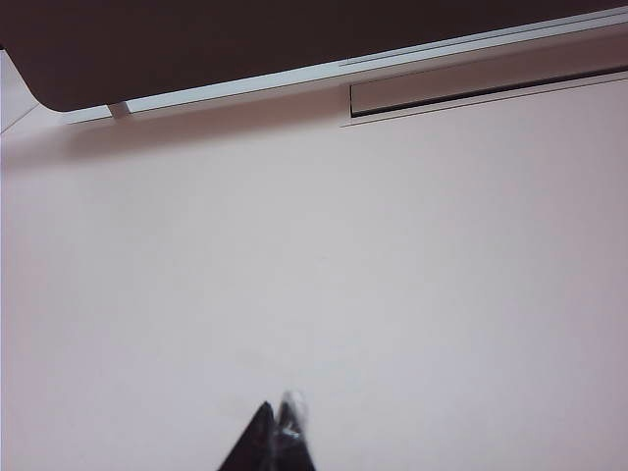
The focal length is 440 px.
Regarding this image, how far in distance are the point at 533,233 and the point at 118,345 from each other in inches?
10.54

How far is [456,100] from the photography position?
0.450 meters

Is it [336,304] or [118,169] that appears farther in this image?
[118,169]

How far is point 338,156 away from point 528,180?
16.2 centimetres

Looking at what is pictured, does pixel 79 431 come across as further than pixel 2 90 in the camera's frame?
No

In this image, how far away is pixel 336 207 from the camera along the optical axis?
1.137 feet

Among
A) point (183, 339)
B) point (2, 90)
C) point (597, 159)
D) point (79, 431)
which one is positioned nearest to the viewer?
point (79, 431)

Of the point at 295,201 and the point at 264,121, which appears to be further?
the point at 264,121

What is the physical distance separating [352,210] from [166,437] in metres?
0.195

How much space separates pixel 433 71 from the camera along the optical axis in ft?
1.706

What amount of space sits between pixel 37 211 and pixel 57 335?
7.81 inches

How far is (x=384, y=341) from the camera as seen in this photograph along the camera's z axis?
0.240 metres

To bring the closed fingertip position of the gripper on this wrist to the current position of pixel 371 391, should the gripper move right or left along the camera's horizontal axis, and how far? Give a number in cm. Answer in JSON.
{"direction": "right", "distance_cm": 3.4}

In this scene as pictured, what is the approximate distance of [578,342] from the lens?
0.218 m

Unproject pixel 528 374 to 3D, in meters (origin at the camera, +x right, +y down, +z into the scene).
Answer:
(0.098, 0.066, 0.210)

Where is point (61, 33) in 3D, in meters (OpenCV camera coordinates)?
(-0.311, -0.241, 0.538)

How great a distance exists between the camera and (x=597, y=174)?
0.315 metres

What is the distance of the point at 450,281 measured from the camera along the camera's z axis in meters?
0.264

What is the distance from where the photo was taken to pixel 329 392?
8.78 inches

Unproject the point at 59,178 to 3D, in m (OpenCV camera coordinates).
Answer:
(-0.286, -0.062, 0.493)

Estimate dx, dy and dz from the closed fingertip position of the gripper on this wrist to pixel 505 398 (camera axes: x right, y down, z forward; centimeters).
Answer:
(9.3, 3.7, 10.7)

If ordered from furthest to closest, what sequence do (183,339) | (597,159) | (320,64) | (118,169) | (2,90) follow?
(2,90) > (320,64) > (118,169) > (597,159) > (183,339)

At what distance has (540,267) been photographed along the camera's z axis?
0.850 feet

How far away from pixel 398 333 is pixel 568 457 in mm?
92

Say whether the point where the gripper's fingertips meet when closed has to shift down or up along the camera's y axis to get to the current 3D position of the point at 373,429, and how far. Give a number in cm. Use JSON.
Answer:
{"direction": "down", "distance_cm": 5.2}

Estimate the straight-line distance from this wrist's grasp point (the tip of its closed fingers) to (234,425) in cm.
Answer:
14.0

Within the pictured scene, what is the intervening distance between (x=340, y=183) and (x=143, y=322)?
184mm
